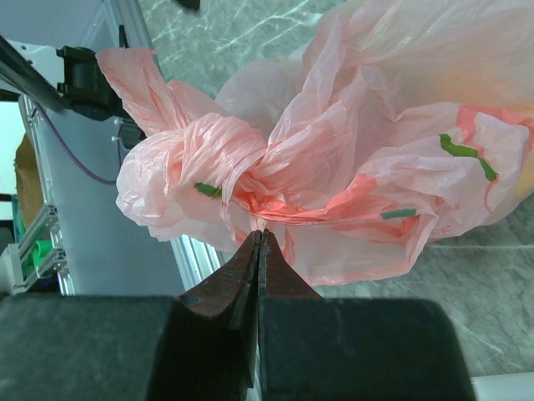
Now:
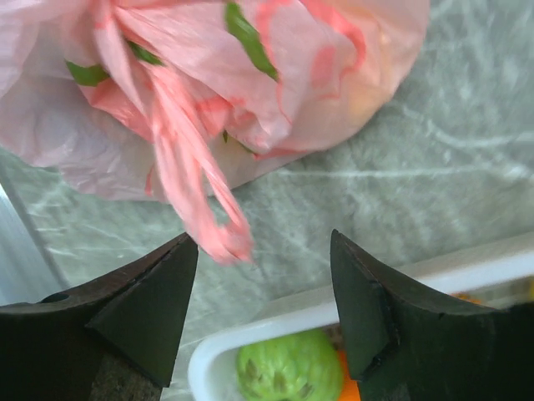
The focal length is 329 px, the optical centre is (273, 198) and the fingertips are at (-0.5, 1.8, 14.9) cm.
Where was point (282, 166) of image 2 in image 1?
[434, 242]
